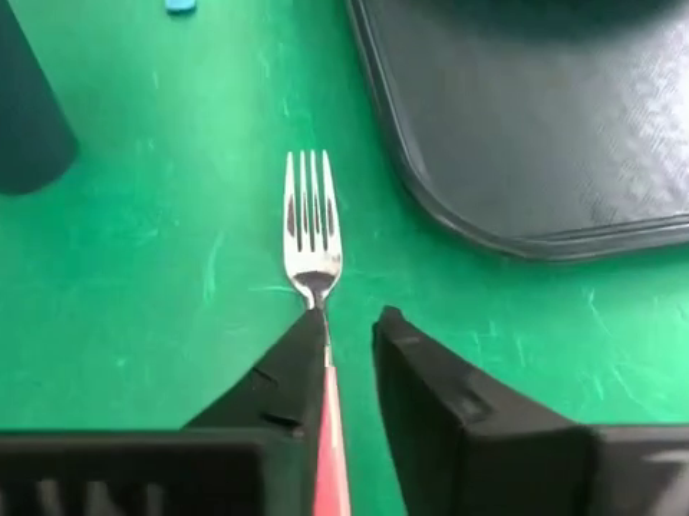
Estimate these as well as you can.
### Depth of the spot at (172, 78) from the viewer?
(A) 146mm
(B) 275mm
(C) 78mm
B

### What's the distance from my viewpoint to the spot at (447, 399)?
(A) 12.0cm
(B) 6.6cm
B

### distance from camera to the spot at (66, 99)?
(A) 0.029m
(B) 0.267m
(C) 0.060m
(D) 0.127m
B

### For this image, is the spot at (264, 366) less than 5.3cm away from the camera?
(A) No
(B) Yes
A

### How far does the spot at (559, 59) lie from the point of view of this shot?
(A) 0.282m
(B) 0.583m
A

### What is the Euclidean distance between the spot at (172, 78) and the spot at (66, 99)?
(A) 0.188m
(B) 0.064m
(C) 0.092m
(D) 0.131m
B

